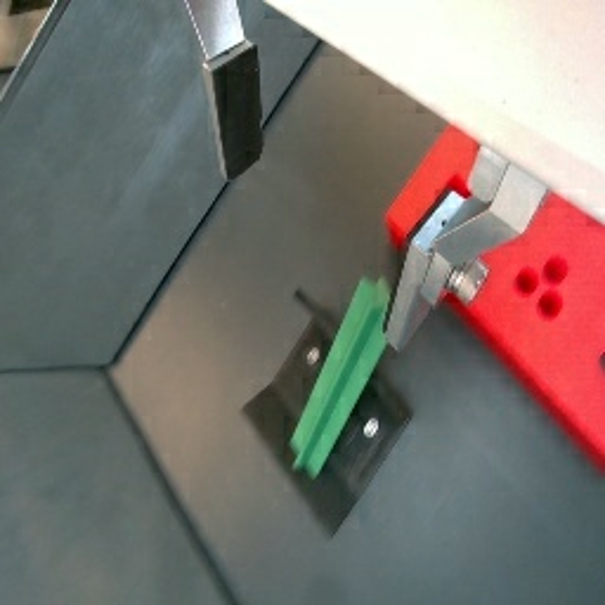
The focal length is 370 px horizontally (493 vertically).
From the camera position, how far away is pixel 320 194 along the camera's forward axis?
0.404 meters

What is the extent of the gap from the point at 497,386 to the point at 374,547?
15.4 cm

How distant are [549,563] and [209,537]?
0.310 metres

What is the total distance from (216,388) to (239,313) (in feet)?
0.224

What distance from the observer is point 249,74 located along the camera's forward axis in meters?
0.143

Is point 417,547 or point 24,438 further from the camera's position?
point 24,438

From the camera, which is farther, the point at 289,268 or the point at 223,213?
the point at 223,213

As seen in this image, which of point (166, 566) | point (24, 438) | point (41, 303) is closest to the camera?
point (166, 566)

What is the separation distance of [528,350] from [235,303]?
0.283 m

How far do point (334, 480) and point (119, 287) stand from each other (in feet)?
0.979

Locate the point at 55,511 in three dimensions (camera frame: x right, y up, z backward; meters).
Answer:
(-0.242, -0.158, -0.367)

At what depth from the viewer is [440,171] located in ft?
1.032

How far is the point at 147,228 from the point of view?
0.430 meters

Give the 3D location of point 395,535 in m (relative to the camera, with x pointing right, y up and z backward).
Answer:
(0.090, -0.158, -0.330)

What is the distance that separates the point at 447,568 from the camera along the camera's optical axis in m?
0.313

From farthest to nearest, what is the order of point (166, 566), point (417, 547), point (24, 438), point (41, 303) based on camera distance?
1. point (41, 303)
2. point (24, 438)
3. point (166, 566)
4. point (417, 547)

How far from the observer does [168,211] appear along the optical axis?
0.431 m

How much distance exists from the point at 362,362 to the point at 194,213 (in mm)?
263

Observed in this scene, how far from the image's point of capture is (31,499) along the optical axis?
36.8 centimetres

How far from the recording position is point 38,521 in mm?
360

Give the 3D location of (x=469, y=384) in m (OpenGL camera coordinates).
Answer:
(0.155, -0.055, -0.329)

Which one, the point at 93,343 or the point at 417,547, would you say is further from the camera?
the point at 93,343

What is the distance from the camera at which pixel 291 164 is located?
0.421 metres
